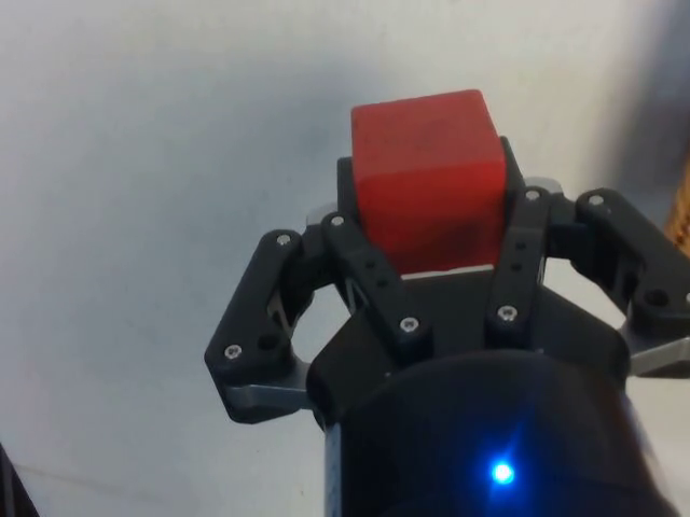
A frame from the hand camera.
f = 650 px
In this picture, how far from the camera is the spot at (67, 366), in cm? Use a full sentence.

The z-distance from the camera to the spot at (67, 366) is 48 cm.

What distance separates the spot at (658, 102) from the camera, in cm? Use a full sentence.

The picture puts the spot at (658, 102) at a depth of 35 cm.

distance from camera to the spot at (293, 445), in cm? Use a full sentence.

The distance from the camera to the spot at (293, 445) comes out to 54 cm.

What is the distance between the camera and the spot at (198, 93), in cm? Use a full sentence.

From the viewpoint of this photo, the spot at (198, 93) is 35 cm away.

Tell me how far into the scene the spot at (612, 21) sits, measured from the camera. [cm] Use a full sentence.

From the lens, the spot at (612, 21) is about 33 cm away.

